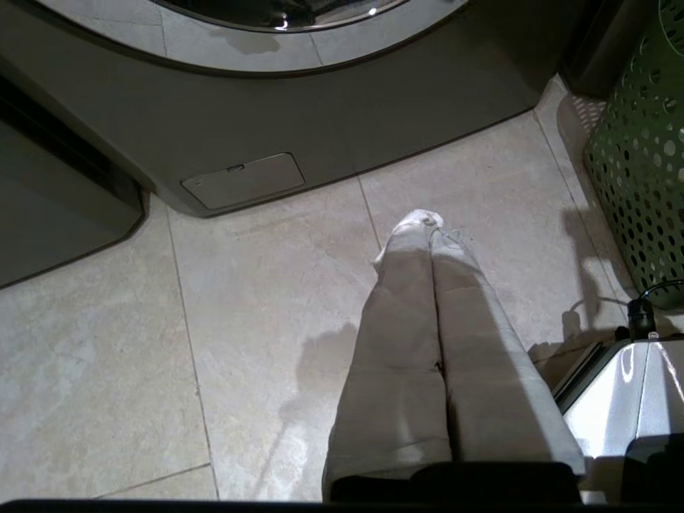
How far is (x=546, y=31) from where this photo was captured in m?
0.589

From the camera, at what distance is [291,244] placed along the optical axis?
79.0 centimetres

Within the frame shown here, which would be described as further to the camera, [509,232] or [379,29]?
[509,232]

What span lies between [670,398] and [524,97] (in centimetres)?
51.2

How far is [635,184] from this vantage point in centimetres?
59.9

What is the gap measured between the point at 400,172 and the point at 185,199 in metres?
0.352

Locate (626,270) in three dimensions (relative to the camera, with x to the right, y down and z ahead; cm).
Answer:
(46.4, 2.3, 71.2)

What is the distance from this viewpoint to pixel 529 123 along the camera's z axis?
0.799 m

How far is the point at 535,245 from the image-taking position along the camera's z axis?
743 mm

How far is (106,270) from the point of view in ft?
2.662

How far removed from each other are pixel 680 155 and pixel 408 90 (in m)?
0.337

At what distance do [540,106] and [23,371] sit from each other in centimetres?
97.9

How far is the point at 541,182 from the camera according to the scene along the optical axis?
770 millimetres

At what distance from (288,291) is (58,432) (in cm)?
41.2

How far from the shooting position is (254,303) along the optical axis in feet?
2.528

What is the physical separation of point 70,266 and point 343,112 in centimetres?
54.0

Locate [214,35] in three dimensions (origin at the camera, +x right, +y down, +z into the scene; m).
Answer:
(-0.114, -0.200, 0.432)

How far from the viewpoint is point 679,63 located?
45.9 centimetres

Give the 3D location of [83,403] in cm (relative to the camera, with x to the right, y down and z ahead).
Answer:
(-40.3, 23.1, 75.9)
